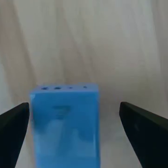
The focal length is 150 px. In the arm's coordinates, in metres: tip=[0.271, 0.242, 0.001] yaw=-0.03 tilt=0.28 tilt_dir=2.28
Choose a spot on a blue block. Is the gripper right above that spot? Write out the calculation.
Blue block: pixel (64, 123)
Where the gripper would land: (77, 108)
Error right in the picture ~ -0.007 m
Error up in the picture ~ -0.005 m
Picture right, in the arm's axes = (cos(yaw), sin(yaw)) = (cos(-0.03), sin(-0.03)) = (1.000, -0.030)
Picture up, in the arm's axes = (-sin(yaw), cos(yaw)) = (0.030, 1.000)
Move = error right * picture right + error up * picture up = -0.007 * (1.000, -0.030) + (-0.005) * (0.030, 1.000) = (-0.007, -0.005) m
Target = tip + move = (0.271, 0.242) + (-0.007, -0.005) = (0.264, 0.237) m
Distance to move = sqrt((-0.007)**2 + (-0.005)**2) = 0.009 m
Lined up (within 0.02 m)? 0.009 < 0.02, so yes
